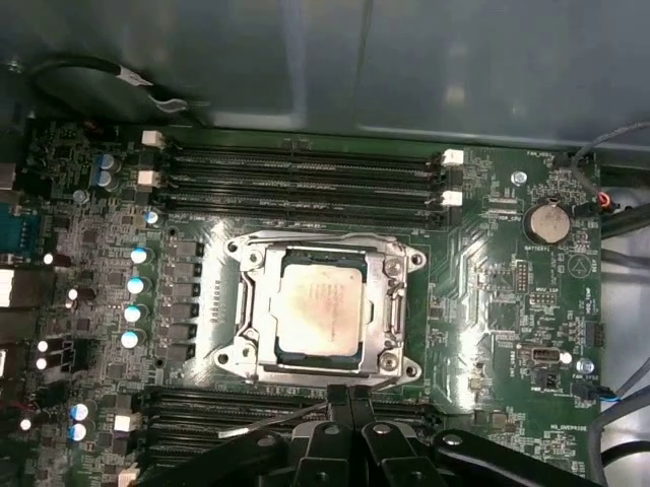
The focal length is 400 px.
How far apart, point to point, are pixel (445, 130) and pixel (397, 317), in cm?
9.7cm
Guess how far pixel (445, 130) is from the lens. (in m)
0.203m
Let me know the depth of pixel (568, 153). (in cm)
21.0cm
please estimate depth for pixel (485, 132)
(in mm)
202mm
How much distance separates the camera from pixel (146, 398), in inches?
7.4in
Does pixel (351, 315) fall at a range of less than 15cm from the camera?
no
